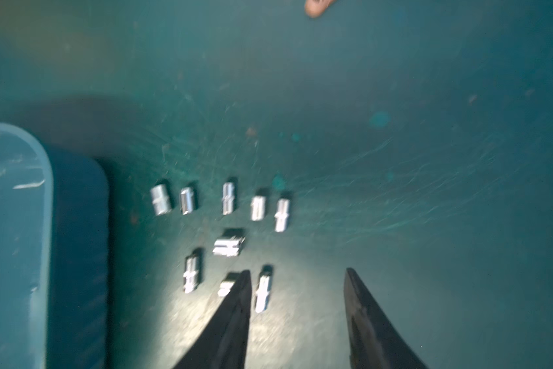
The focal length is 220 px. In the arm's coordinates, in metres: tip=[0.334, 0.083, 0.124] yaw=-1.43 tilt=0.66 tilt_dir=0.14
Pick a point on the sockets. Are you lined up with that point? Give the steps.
Sockets: at (228, 246)
Spot straight below the gripper: (292, 250)
Offset right in the picture ≈ -0.059 m
Offset up in the picture ≈ 0.003 m
Picture right, in the arm's axes = (cos(yaw), sin(yaw)) = (cos(-1.43), sin(-1.43)) = (0.140, -0.990)
Picture up, in the arm's axes = (-sin(yaw), cos(yaw)) = (0.990, 0.140)
Move = offset right × picture right + offset up × picture up = -0.059 × (0.140, -0.990) + 0.003 × (0.990, 0.140) = (-0.005, 0.059) m
New position = tip + move = (0.334, 0.083) + (-0.005, 0.059) = (0.329, 0.142) m
Length of the move = √((-0.005)² + 0.059²) = 0.059 m
Lined up (within 0.02 m)? 0.059 ≥ 0.02, so no
